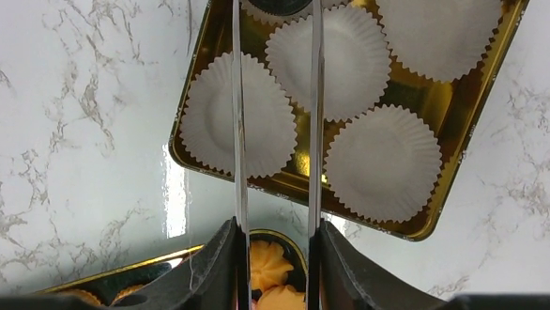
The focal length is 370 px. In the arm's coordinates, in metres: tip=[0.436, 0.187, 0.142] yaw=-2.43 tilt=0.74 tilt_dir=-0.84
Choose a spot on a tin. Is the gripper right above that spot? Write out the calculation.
Tin: pixel (435, 103)
Going straight down, the gripper lands at: (282, 196)
Gap right in the picture ≈ 0.101 m
Gap up in the picture ≈ 0.058 m
Picture right, in the arm's axes = (cos(yaw), sin(yaw)) = (cos(-2.43), sin(-2.43)) = (-0.757, -0.653)
Picture up, in the arm's axes = (-sin(yaw), cos(yaw)) = (0.653, -0.757)
Move = gap right × picture right + gap up × picture up = 0.101 × (-0.757, -0.653) + 0.058 × (0.653, -0.757) = (-0.039, -0.110) m
New position = tip + move = (0.436, 0.187) + (-0.039, -0.110) = (0.397, 0.077) m
Distance to move = √((-0.039)² + (-0.110)²) = 0.117 m
Lined up (within 0.02 m)? 0.117 ≥ 0.02, so no
